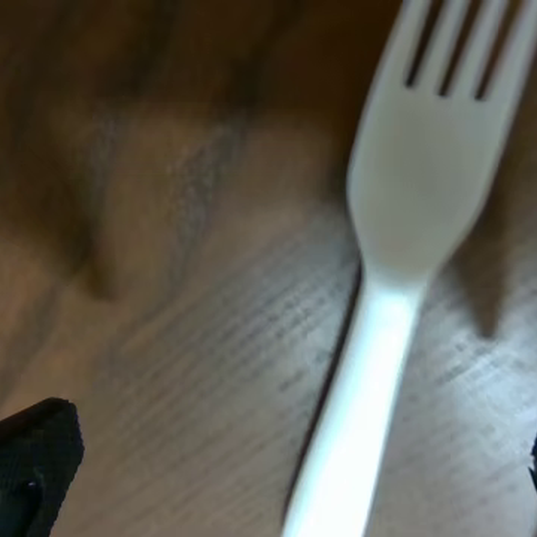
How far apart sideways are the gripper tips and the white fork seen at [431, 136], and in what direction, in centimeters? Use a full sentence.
The horizontal offset in the image from the tool tip to the white fork seen at [431, 136] is 2.4 cm to the right.
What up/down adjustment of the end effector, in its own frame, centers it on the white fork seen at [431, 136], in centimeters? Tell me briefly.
Shift 5.6 cm up.
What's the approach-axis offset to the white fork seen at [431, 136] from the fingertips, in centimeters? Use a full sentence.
The white fork seen at [431, 136] lies ahead of the gripper tips, along the gripper axis, by 2.2 cm.
